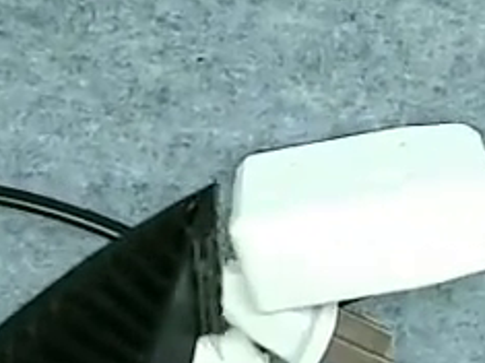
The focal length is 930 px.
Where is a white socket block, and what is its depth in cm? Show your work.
Position in the image: (391, 209)
Edges: (369, 133), (397, 289)
Apparent span = sqrt((397 - 369)^2 + (289 - 133)^2) = 158 px
Physical span: about 3.0 cm
Distance from the camera = focal length * physical span / apparent span = 930 * 3.0 / 158 = 17.7 cm
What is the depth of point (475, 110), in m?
0.18
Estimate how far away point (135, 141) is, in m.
0.19
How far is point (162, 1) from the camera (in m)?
0.17
